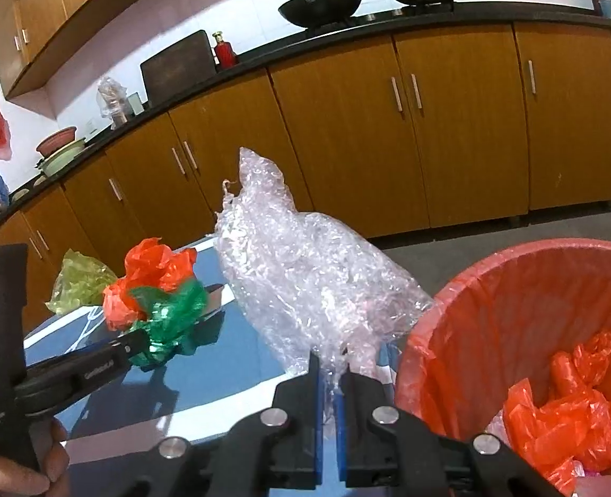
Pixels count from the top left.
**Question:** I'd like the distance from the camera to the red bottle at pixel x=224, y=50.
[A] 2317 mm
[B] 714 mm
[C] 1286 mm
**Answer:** [C] 1286 mm

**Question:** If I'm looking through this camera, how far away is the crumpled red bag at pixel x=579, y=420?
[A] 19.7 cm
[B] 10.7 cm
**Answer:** [B] 10.7 cm

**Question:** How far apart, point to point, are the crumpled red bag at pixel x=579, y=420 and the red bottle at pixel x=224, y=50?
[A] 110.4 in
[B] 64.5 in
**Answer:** [B] 64.5 in

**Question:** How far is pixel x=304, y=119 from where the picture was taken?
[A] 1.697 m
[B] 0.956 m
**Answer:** [B] 0.956 m

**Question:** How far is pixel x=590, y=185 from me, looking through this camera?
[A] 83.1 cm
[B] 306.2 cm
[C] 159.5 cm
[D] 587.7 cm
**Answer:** [A] 83.1 cm

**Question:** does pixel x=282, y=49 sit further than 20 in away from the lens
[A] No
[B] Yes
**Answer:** [B] Yes

